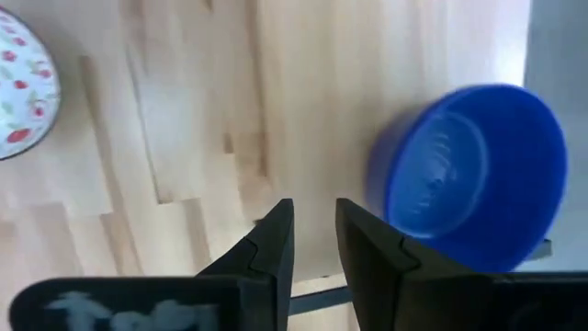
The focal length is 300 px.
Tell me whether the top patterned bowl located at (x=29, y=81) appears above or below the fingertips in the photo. Above.
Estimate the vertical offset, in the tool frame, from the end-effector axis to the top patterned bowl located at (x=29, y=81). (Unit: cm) 3.4 cm up.
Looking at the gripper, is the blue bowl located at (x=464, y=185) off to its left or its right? Right.
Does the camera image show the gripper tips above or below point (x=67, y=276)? Above.
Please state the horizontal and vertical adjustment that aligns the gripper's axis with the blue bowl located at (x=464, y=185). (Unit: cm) 11.7 cm right / 3.6 cm down.
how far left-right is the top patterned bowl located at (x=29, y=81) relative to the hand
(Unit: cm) 24.5 cm left.
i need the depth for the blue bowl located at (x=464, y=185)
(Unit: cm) Around 22.2 cm.
